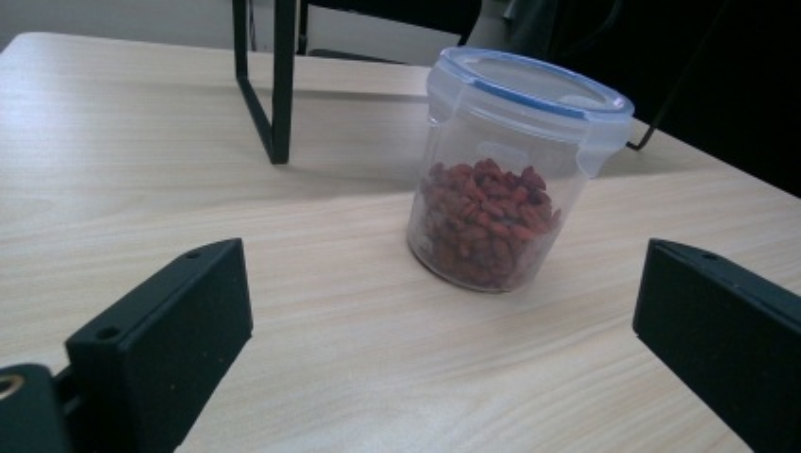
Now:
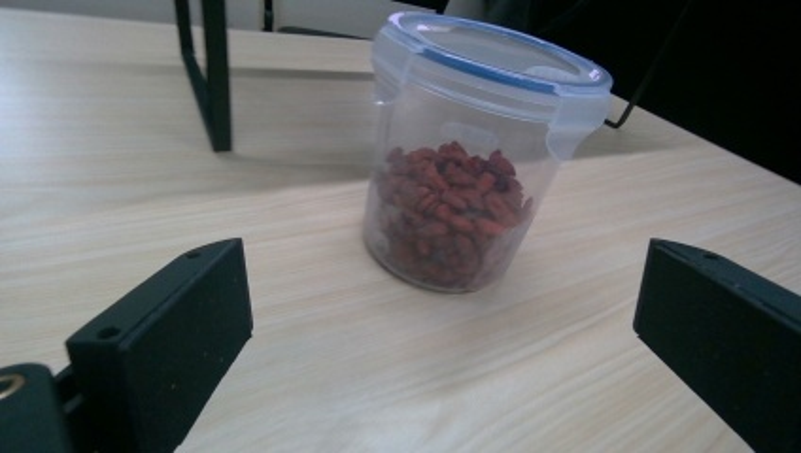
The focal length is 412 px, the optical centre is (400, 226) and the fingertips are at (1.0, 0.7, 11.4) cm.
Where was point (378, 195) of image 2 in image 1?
[425, 203]
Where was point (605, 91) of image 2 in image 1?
[628, 117]
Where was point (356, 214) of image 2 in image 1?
[401, 221]
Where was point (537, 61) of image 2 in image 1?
[568, 90]
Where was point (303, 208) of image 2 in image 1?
[353, 215]
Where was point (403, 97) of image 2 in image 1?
[453, 119]
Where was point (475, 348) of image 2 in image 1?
[510, 339]
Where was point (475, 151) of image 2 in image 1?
[507, 167]
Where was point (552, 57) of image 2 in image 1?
[581, 87]
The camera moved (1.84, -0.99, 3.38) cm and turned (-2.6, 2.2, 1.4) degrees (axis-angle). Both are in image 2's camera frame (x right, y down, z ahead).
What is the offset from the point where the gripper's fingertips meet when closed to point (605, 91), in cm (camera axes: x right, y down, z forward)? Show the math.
Match in image 1: (628, 117)
Lens distortion: small
Corrected for the turn = (628, 117) rotated by (2.6, -2.2, -1.4) degrees = (608, 94)
Shift in x = 608 - 605 = 3 px, too small to triangulate
Estimated depth: about 21.1 cm
Right of the camera = (x - centre x) * depth / focal length = (605 - 400) * 21.1 / 412 = 10.5 cm
Down from the camera = (y - centre y) * depth / focal length = (91 - 226) * 21.1 / 412 = -6.9 cm
Offset = (right, down, depth) - fingertips = (10.5, -6.9, 21.1) - (1.0, 0.7, 11.4) = (9.5, -7.6, 9.7) cm
Between the fingers? no
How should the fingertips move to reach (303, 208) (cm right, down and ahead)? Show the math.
Match in image 1: (353, 215)
Lens distortion: small
Corrected for the turn = (353, 215) rotated by (2.6, -2.2, -1.4) degrees = (336, 198)
Shift in x = 336 - 303 = 33 px
Pixels from centre = 336 - 400 = -64 px
Depth = (focal length * move right - pixels from centre * move ahead) / shift = (412 * 1.84 - (-64) * 3.38) / 33 = (758.08 - (-216.32)) / 33 = 974.4 / 33 = 29.5 cm
Right of the camera = (x - centre x) * depth / focal length = (303 - 400) * 29.5 / 412 = -6.9 cm
Down from the camera = (y - centre y) * depth / focal length = (208 - 226) * 29.5 / 412 = -1.3 cm
Offset = (right, down, depth) - fingertips = (-6.9, -1.3, 29.5) - (1.0, 0.7, 11.4) = (-7.9, -2.0, 18.1) cm
Between the fingers? no
